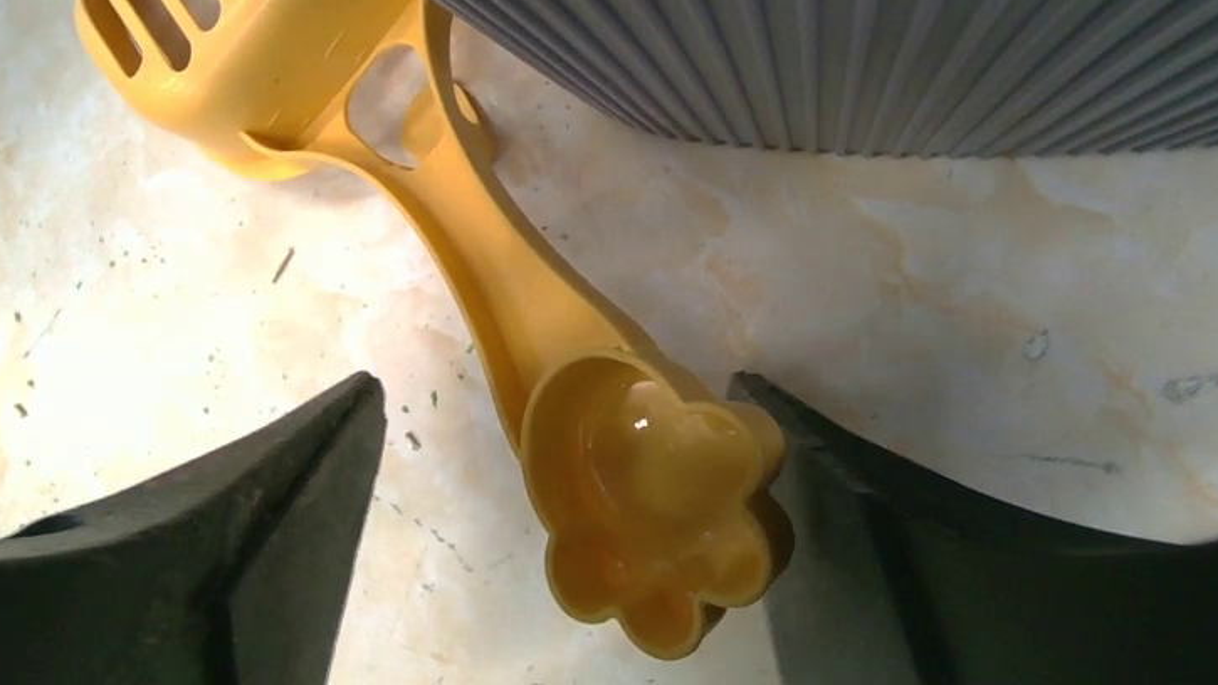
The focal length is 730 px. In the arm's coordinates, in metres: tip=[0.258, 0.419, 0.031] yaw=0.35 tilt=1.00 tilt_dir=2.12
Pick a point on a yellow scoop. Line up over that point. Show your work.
Yellow scoop: pixel (649, 459)
Where the gripper would land: (559, 387)
Offset right in the image ≈ 0.026 m
Offset up in the image ≈ -0.008 m
Image right, in the arm's axes = (cos(yaw), sin(yaw)) = (cos(0.35), sin(0.35)) = (0.939, 0.343)
Image up, in the arm's axes = (-sin(yaw), cos(yaw)) = (-0.343, 0.939)
Move = offset right × image right + offset up × image up = 0.026 × (0.939, 0.343) + (-0.008) × (-0.343, 0.939) = (0.027, 0.001) m
Target = tip + move = (0.258, 0.419) + (0.027, 0.001) = (0.285, 0.420) m
Length of the move = √(0.027² + 0.001²) = 0.027 m
Lined up already (within 0.02 m)? 0.027 ≥ 0.02, so no
